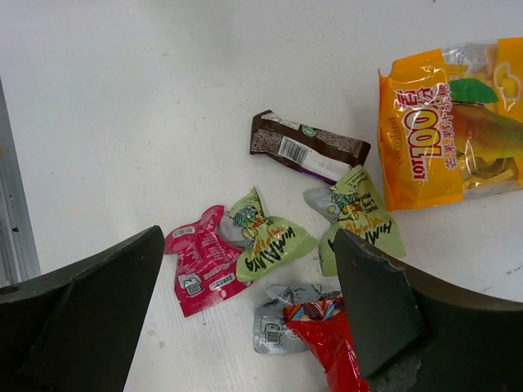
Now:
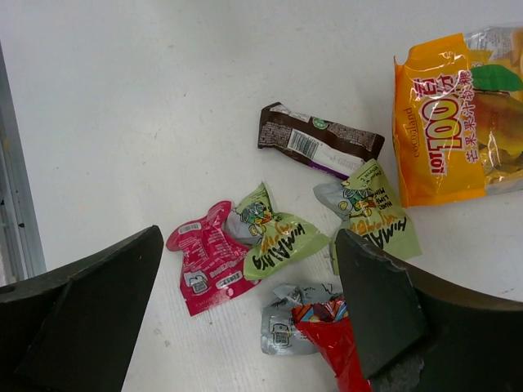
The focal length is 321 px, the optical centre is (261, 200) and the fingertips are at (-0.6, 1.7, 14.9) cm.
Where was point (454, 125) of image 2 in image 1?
[434, 134]
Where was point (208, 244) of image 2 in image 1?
[202, 247]
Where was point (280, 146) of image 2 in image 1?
[271, 152]
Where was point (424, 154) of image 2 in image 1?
[407, 161]
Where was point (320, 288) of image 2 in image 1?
[310, 289]
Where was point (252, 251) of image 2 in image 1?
[244, 254]
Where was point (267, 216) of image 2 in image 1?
[259, 220]
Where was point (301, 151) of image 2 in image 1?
[292, 157]
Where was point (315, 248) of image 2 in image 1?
[304, 250]
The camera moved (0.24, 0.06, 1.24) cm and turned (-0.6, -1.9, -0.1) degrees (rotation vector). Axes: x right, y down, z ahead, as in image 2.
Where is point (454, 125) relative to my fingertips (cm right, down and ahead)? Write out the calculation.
Same point in image 1: (434, 134)
Lens distortion: small
Corrected for the turn = (434, 134) rotated by (0.6, 1.9, 0.1) degrees = (449, 130)
Disparity in x = 449 − 454 = -5 px, too small to triangulate
Depth ≈ 24.7 cm
Right of the camera ≈ 15.0 cm
Down from the camera ≈ -5.9 cm
Offset = (right, down, depth) − fingertips = (15.0, -5.9, 24.7) − (-0.6, 1.7, 14.9) = (15.6, -7.6, 9.8) cm
Between the fingers? no
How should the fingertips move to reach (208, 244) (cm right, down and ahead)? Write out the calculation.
Same point in image 1: (202, 247)
Lens distortion: small
Corrected for the turn = (202, 247) rotated by (0.6, 1.9, 0.1) degrees = (213, 243)
Disparity in x = 213 − 208 = 5 px, too small to triangulate
Depth ≈ 31.4 cm
Right of the camera = (x − centre x) × depth / focal length = (208 − 261) × 31.4 / 321 = -5.2 cm
Down from the camera = (y − centre y) × depth / focal length = (244 − 200) × 31.4 / 321 = 4.3 cm
Offset = (right, down, depth) − fingertips = (-5.2, 4.3, 31.4) − (-0.6, 1.7, 14.9) = (-4.6, 2.6, 16.5) cm
Between the fingers? no
